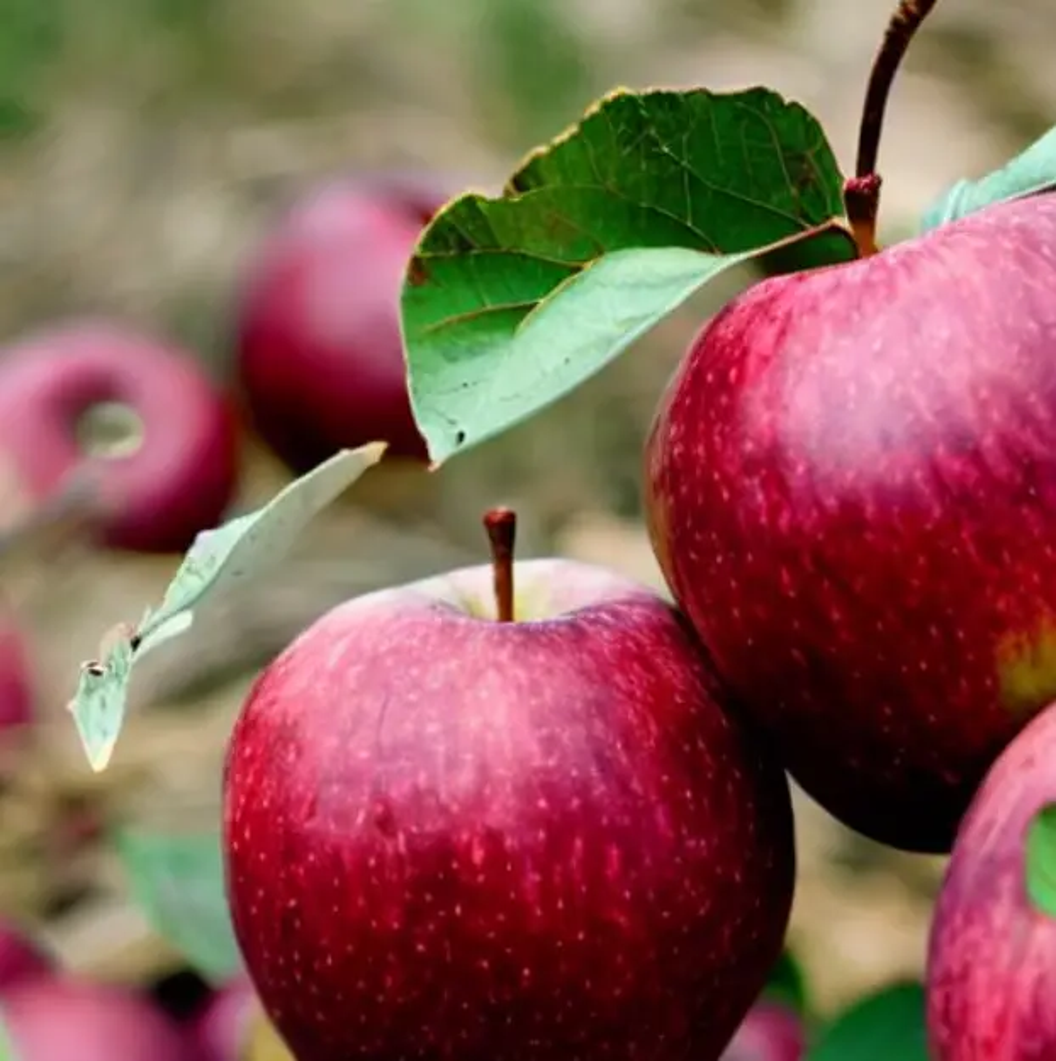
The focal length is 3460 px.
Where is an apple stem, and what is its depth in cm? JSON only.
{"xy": [501, 557], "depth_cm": 47.7}
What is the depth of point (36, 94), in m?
1.219
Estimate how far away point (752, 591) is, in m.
0.428
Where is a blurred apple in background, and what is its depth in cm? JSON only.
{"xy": [333, 321], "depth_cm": 96.3}
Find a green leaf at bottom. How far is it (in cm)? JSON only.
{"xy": [206, 589], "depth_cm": 42.0}
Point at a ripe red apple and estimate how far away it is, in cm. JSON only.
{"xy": [505, 829], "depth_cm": 43.7}
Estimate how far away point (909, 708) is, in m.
0.424
